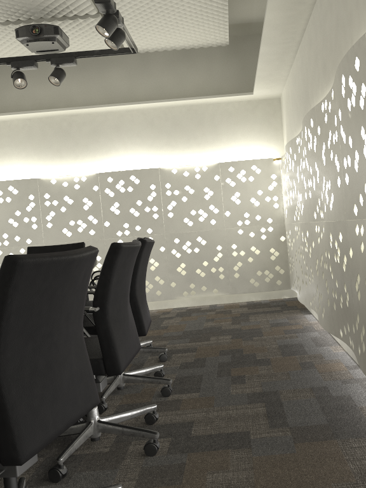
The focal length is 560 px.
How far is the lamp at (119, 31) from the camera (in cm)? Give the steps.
Edges: (122, 15), (111, 49)
Physical size: about 20.6 cm
Size in pixels = sqrt((122 - 111)^2 + (49 - 15)^2) = 36 px
Depth = focal length * physical size / size in pixels = 560 * 20.6 / 36 = 320.4 cm
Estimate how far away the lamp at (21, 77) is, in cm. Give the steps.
Edges: (23, 60), (23, 88)
Physical size: about 20.0 cm
Size in pixels = 88 - 60 = 28 px
Depth = focal length * physical size / size in pixels = 560 * 20.0 / 28 = 400.0 cm
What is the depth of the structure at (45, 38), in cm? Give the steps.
Edges: (16, 39), (67, 36)
Physical size: about 39.2 cm
Size in pixels = sqrt((67 - 16)^2 + (39 - 36)^2) = 51 px
Depth = focal length * physical size / size in pixels = 560 * 39.2 / 51 = 430.4 cm
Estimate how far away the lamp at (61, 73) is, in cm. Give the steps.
Edges: (58, 57), (58, 86)
Physical size: about 20.3 cm
Size in pixels = 86 - 57 = 29 px
Depth = focal length * physical size / size in pixels = 560 * 20.3 / 29 = 392.0 cm
